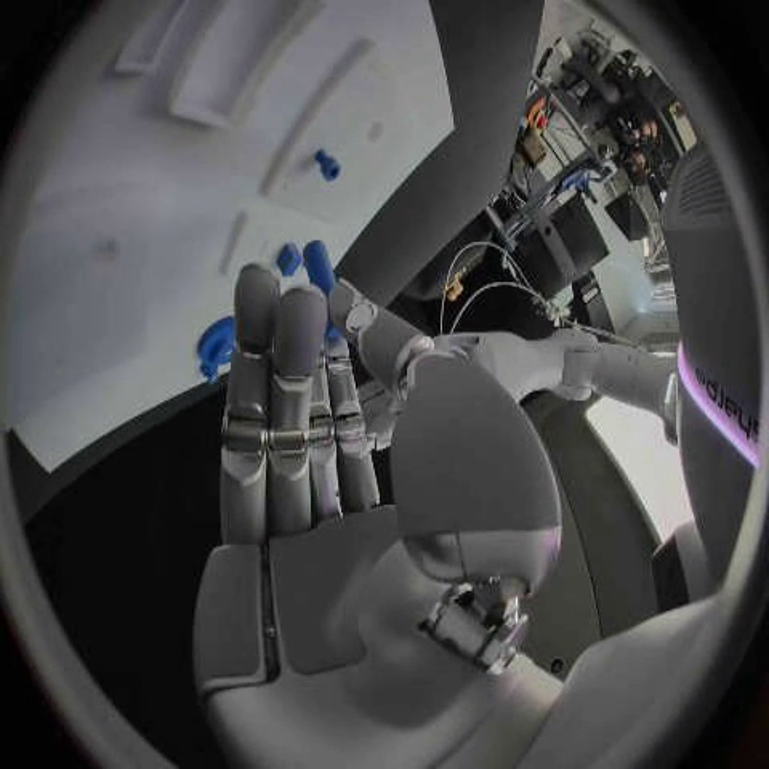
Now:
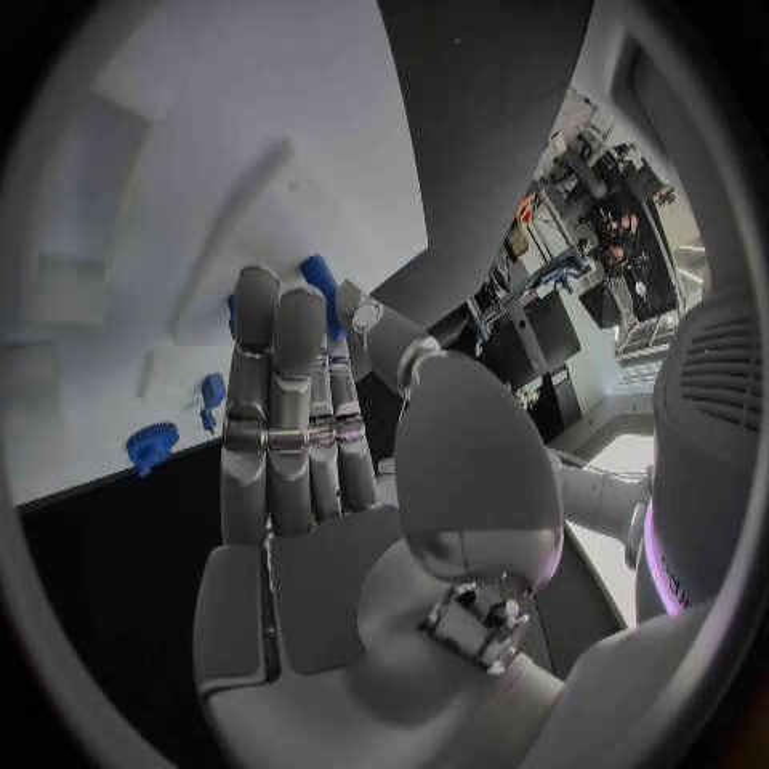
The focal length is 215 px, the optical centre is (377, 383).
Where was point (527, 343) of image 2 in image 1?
[555, 249]
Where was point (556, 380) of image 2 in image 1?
[587, 297]
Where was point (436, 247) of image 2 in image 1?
[462, 128]
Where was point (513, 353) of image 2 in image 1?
[541, 260]
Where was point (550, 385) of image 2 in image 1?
[581, 300]
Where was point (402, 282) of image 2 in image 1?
[435, 168]
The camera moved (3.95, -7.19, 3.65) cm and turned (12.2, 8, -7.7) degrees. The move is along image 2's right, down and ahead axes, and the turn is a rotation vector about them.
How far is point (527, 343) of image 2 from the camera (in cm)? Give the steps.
Match in image 1: (555, 249)
Lens distortion: too large to triangulate
Estimated depth ≈ 98.5 cm
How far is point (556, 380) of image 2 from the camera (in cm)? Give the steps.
Match in image 1: (587, 297)
Lens distortion: too large to triangulate
Estimated depth ≈ 275.0 cm
